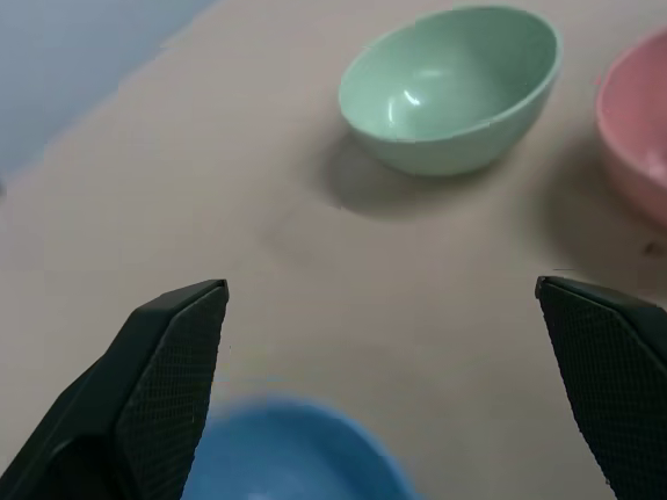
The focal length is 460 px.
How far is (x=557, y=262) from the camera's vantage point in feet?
0.733

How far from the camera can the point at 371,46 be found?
0.319 meters

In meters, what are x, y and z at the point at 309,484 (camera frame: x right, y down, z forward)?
(-0.010, 0.099, 0.190)

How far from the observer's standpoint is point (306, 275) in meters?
0.286

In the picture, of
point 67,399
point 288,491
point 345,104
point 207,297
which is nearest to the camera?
point 67,399

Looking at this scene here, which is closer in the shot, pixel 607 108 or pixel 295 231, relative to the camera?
pixel 607 108

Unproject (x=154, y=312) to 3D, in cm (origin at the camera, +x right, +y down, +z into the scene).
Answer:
(-3.0, 1.0, 7.6)

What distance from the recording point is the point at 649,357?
0.214 feet

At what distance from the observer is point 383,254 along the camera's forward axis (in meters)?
0.272

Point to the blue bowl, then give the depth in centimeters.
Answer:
[296,471], 19.3 centimeters

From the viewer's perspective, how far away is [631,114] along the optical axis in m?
0.241

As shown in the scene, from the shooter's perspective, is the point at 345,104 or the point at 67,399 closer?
the point at 67,399

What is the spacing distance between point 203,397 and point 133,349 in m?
0.023

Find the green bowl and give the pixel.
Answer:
(452,91)

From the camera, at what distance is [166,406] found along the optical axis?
6.8cm

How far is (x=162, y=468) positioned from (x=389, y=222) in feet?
0.762

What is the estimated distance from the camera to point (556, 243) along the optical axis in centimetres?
23.1

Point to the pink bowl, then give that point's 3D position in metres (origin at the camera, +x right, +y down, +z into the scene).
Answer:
(666, 135), at (0.178, -0.061, 0.238)

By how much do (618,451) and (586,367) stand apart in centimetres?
1.5

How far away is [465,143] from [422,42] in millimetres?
130
